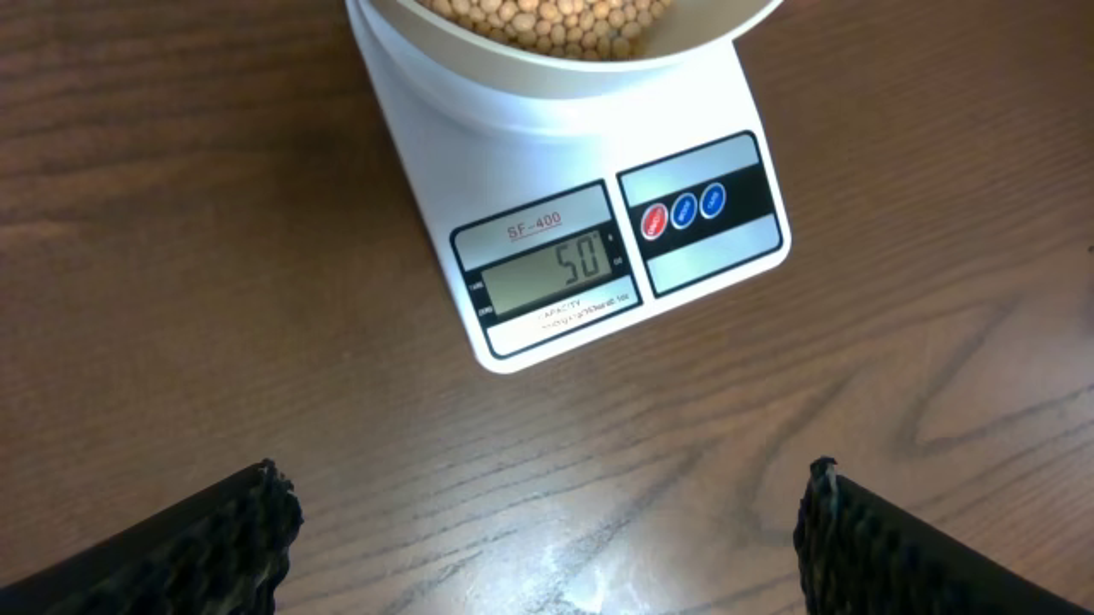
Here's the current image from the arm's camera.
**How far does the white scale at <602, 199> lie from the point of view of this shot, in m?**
0.228 m

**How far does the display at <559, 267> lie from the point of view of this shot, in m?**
0.226 m

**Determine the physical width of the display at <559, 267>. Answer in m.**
0.019 m

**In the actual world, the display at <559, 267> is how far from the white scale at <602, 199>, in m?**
0.033 m

